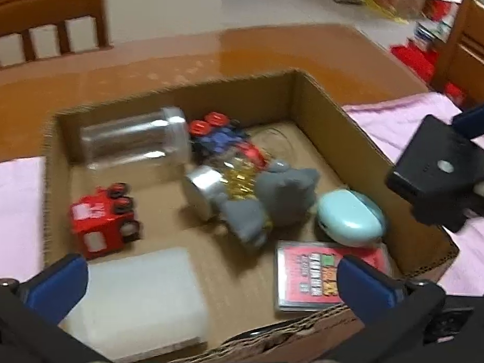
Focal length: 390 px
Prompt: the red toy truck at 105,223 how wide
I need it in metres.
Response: I'd put it at 0.048 metres.

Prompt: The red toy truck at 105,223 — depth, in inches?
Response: Close to 10.5 inches.

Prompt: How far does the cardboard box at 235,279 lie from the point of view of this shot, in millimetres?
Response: Roughly 272 millimetres.

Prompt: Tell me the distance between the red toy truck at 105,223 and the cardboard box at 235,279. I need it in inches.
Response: Around 4.0 inches, point to point.

